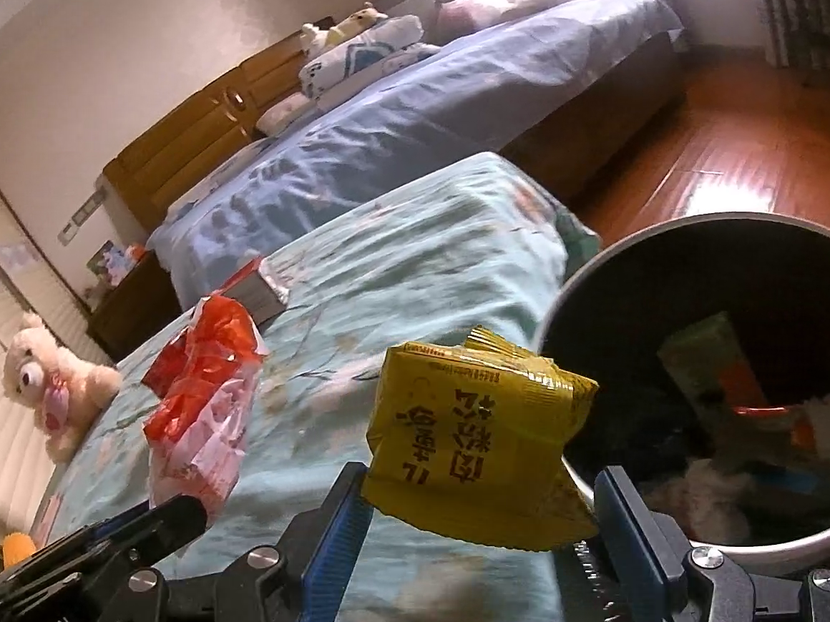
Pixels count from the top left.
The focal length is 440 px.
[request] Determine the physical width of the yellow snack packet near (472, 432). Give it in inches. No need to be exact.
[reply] That'd be about 2 in.
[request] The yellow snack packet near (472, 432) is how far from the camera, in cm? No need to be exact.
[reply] Its depth is about 10 cm.
